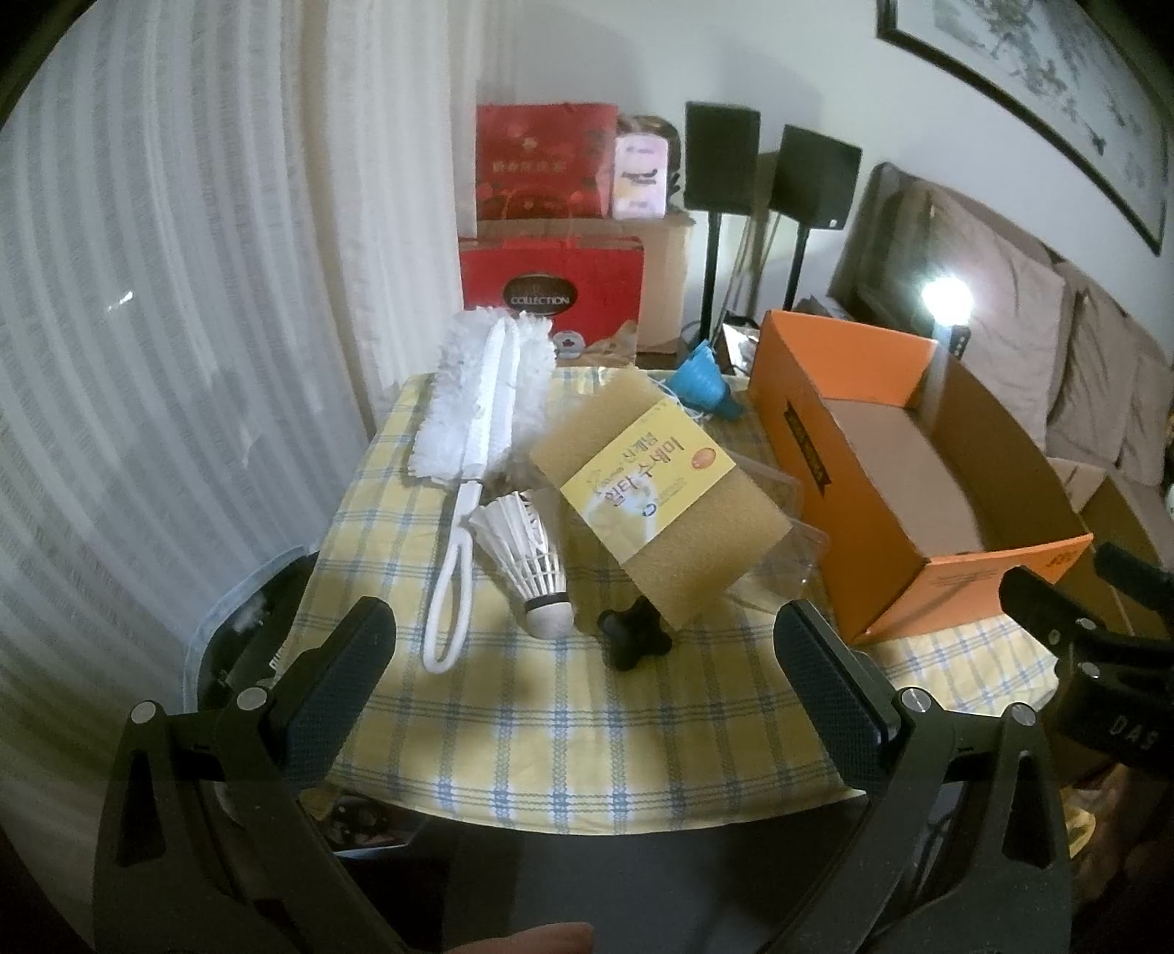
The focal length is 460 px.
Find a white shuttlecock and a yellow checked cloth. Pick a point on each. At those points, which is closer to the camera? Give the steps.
White shuttlecock: pixel (511, 531), depth ≈ 25.3 cm
Yellow checked cloth: pixel (532, 737), depth ≈ 20.8 cm
Depths: 20.8 < 25.3
Answer: yellow checked cloth
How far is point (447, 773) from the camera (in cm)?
18.9
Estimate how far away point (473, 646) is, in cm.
24.6
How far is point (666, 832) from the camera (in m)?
0.18
